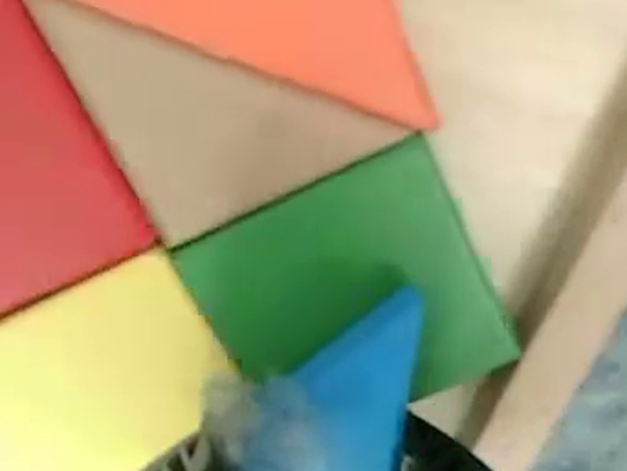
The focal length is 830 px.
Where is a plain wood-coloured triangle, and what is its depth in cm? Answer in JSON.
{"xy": [211, 138], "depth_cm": 9.8}
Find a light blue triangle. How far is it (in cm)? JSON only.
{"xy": [354, 382], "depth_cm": 10.3}
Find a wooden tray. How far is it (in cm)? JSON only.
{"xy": [594, 43], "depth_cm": 9.8}
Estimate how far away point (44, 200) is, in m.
0.100
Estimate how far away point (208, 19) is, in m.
0.092
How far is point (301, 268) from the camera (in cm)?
10.5
